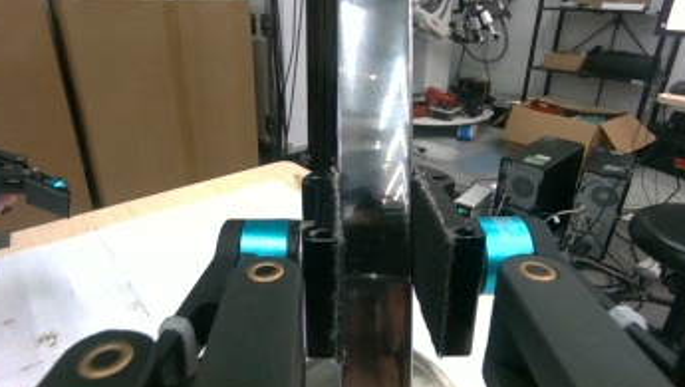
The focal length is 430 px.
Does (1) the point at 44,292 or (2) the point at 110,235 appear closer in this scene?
(1) the point at 44,292

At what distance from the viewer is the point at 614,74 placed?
2625 mm

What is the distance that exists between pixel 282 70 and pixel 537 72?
6.955ft

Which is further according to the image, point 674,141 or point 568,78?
point 568,78

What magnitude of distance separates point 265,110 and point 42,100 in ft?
3.11

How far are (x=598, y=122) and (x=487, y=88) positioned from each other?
42.77 inches

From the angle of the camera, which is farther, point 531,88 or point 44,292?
point 531,88

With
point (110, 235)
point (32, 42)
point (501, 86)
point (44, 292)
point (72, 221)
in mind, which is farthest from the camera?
point (501, 86)

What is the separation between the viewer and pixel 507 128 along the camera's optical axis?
2.65 meters

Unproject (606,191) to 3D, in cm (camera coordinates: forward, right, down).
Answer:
(153.5, 92.5, -0.8)

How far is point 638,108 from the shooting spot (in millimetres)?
2549

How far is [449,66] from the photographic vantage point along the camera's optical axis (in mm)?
3296

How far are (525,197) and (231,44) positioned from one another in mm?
1312

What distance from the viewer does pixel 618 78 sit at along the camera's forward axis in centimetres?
261.7

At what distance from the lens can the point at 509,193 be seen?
1.67 m

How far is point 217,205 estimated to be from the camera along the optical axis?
60.3cm

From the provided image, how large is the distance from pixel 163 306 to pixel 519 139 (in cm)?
253.1

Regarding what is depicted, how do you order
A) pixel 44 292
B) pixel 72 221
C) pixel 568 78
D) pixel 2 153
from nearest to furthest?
pixel 2 153 < pixel 44 292 < pixel 72 221 < pixel 568 78

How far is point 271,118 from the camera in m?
2.13

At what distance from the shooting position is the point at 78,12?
141.5cm

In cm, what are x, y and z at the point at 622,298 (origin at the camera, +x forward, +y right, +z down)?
(145.2, 92.5, 34.8)

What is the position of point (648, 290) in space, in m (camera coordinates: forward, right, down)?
(1.467, 1.019, 0.324)

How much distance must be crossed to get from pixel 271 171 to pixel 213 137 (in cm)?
121.9
